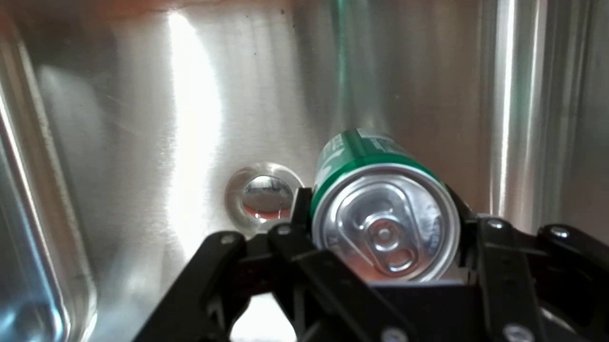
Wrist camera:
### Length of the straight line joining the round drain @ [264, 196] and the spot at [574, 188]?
21cm

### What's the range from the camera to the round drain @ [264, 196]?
28cm

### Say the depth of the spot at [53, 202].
28cm

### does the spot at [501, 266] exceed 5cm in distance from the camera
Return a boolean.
True

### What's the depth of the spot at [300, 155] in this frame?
27cm

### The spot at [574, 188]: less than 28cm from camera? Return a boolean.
True

